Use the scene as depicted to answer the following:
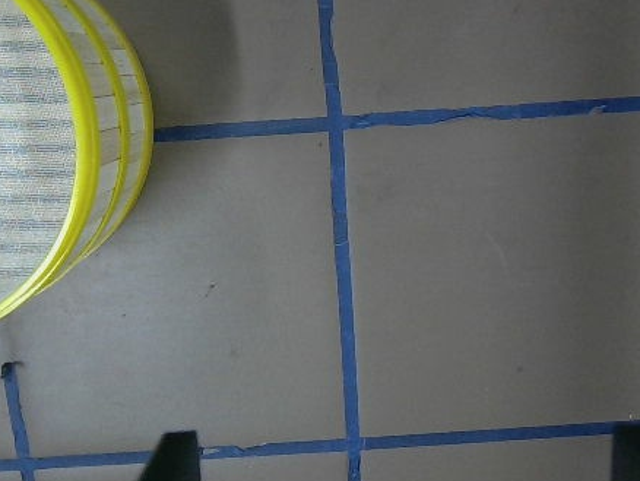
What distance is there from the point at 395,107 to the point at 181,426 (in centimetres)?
28.0

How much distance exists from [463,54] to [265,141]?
0.145 metres

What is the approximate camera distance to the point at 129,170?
1.339 ft

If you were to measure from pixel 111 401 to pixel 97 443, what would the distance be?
3.7 centimetres

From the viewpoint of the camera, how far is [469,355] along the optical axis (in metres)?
0.496

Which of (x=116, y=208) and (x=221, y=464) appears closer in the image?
(x=116, y=208)

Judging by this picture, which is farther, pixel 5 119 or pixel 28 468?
pixel 28 468

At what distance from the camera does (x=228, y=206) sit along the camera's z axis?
473 mm

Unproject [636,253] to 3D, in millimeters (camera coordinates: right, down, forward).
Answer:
(223, 9, 472)

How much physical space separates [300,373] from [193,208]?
5.62 inches

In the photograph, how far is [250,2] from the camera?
43.8 cm

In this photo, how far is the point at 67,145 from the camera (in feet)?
1.219

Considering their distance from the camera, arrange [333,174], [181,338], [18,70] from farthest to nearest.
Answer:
1. [181,338]
2. [333,174]
3. [18,70]

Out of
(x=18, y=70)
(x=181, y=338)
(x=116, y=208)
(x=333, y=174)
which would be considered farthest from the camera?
(x=181, y=338)

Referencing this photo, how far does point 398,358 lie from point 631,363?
17.1cm

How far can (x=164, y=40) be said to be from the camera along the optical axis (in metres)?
0.444

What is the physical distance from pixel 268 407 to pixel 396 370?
9.8cm

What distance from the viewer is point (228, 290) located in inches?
19.24

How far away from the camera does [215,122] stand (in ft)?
1.503

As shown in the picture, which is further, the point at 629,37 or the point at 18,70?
the point at 629,37

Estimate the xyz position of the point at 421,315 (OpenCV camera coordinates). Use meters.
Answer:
(0.073, 0.053, 0.489)

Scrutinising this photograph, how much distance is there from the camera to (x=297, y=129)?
458 millimetres

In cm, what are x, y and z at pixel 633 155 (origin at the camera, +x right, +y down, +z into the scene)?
(21.5, -5.8, 45.5)
